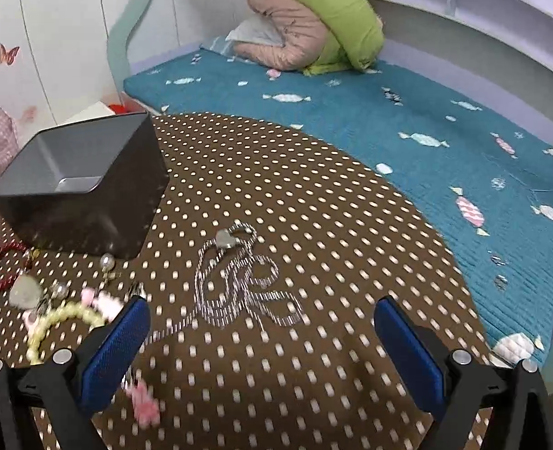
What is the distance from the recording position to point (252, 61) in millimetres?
1229

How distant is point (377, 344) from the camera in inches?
5.76

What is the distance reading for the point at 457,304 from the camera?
0.157m

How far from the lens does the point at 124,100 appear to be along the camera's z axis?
3.977ft

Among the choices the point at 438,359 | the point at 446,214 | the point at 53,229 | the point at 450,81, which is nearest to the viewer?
the point at 438,359

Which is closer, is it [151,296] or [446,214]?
[151,296]

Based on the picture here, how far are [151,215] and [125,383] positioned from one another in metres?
0.132

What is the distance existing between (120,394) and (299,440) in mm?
104

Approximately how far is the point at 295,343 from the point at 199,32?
174.6 centimetres

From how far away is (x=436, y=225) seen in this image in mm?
557

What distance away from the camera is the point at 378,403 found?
0.405ft

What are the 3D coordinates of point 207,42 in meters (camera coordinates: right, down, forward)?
(-0.402, -1.090, 1.385)

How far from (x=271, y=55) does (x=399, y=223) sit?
119.6 centimetres

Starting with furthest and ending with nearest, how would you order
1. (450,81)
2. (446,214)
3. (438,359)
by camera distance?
1. (450,81)
2. (446,214)
3. (438,359)

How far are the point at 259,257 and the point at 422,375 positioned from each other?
0.134m

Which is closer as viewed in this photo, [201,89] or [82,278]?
[82,278]

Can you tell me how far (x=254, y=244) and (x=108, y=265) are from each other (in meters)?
0.108

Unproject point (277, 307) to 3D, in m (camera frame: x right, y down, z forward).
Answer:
(0.001, 0.050, 0.164)

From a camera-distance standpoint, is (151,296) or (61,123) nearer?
(151,296)

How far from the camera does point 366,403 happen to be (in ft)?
0.407

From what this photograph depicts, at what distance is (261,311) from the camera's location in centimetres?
16.3

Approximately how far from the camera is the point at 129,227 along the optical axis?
178 millimetres

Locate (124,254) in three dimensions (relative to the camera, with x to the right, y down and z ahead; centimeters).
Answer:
(-10.9, 2.2, 18.1)
